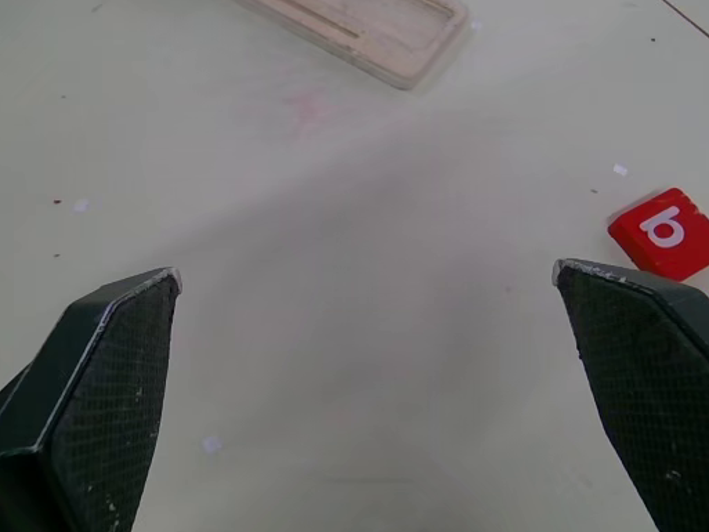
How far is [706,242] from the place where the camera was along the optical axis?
19.5 centimetres

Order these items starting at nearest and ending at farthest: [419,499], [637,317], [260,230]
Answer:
[637,317]
[419,499]
[260,230]

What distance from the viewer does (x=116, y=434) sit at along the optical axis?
0.226 feet

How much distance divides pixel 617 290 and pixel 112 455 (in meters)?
0.075

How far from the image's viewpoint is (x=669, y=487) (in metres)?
0.073

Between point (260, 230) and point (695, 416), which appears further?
point (260, 230)

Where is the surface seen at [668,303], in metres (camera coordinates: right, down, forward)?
(0.042, 0.005, 0.076)

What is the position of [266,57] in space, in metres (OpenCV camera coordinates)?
(-0.037, -0.086, 0.221)

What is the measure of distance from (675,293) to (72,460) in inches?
3.13

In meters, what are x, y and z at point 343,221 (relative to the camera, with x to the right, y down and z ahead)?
(-0.004, -0.016, 0.191)

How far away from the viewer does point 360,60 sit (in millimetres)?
222

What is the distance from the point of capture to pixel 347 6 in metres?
0.236

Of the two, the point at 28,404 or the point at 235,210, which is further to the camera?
the point at 235,210

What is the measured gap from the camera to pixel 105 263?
0.177 m

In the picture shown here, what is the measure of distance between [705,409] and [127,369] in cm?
7.3

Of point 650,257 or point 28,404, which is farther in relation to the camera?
point 650,257

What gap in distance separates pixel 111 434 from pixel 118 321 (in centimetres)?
1.5

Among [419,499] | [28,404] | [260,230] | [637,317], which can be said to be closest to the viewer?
[28,404]

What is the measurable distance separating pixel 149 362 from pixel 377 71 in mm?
172

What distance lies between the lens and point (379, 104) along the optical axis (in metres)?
0.217

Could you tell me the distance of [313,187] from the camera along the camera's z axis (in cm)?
19.7

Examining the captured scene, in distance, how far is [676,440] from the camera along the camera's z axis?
0.072m

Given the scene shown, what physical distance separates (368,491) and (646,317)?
0.098 meters
